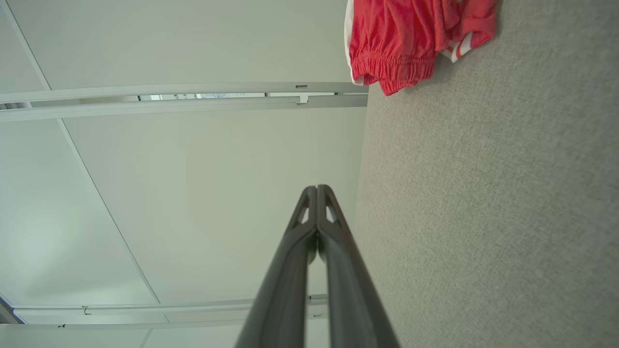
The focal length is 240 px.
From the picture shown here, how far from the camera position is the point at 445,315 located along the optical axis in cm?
22.0

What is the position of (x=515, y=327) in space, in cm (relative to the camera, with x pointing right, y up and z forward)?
(13.9, -10.4, 15.1)

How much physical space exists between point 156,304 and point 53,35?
1.233m

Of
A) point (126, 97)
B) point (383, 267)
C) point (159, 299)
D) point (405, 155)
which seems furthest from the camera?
point (159, 299)

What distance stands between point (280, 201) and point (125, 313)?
3.742 feet

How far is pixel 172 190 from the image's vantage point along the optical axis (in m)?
0.895

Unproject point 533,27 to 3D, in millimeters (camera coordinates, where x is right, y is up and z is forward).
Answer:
(126, 81, 126)

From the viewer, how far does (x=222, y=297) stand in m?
1.203

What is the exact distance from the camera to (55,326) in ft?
3.985

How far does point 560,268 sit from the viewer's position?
0.404ft

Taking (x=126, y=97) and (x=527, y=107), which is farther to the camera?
(x=126, y=97)

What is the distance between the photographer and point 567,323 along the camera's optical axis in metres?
0.121

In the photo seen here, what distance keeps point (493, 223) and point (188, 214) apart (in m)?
1.006

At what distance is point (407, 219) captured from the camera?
27.8 cm

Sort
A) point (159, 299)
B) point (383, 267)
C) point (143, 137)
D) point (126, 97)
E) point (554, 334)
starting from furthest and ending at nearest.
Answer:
point (159, 299), point (143, 137), point (126, 97), point (383, 267), point (554, 334)

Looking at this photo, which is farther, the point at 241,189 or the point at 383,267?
the point at 241,189

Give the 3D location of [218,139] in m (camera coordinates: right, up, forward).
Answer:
(-0.303, 0.113, 0.806)

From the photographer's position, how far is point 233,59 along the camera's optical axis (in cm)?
68.9

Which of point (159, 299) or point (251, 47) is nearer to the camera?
point (251, 47)

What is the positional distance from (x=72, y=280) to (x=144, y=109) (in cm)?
103.1

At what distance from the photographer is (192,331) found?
129.7cm

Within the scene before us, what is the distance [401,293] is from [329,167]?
1.934ft

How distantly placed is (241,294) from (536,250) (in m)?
1.291
